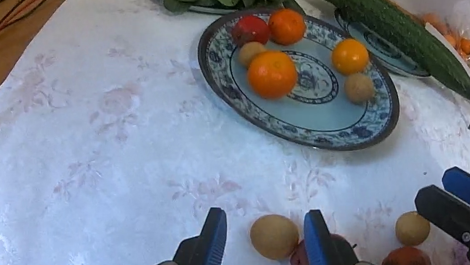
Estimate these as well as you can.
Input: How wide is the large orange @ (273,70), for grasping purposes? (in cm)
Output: 3.5 cm.
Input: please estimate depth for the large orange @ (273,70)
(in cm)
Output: 18.0 cm.
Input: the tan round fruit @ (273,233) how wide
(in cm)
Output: 2.4 cm.
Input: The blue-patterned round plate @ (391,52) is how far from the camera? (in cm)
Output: 30.7 cm.
